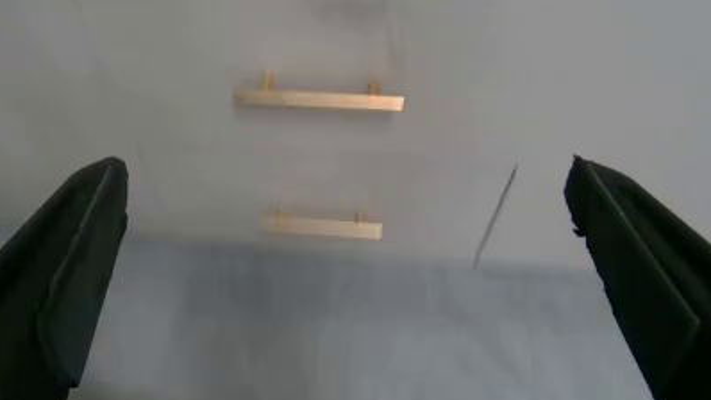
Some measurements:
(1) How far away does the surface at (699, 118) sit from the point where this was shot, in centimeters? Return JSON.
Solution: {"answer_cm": 51.0}
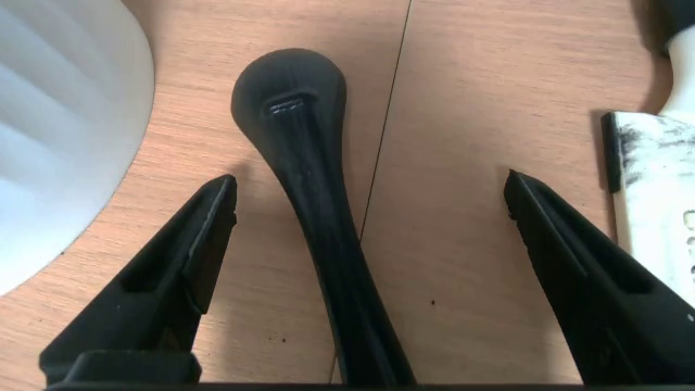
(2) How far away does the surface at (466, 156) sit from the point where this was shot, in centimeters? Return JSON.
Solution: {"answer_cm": 14.6}
